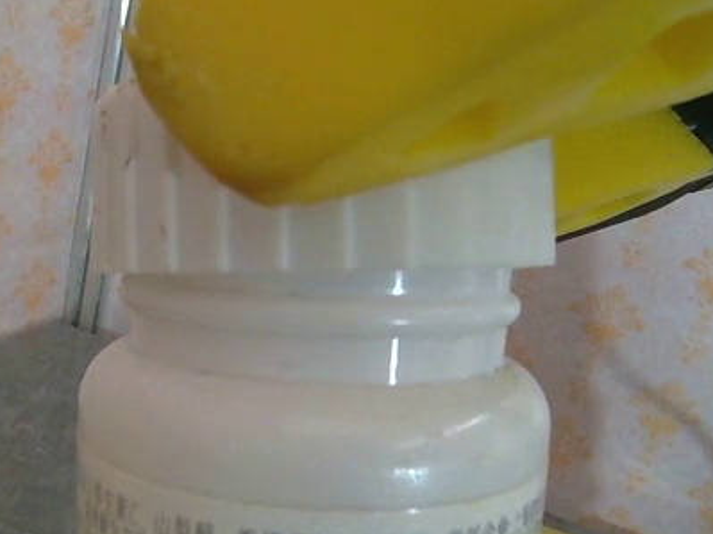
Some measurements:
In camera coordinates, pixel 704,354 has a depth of 59.5cm.
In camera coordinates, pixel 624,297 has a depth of 60.2cm.
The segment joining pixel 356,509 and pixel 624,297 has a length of 59.1cm.
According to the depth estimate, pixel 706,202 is 57.6cm from the camera.
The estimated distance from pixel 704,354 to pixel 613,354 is 6.8cm.
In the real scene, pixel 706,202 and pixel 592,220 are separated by 53.6cm, point to point.
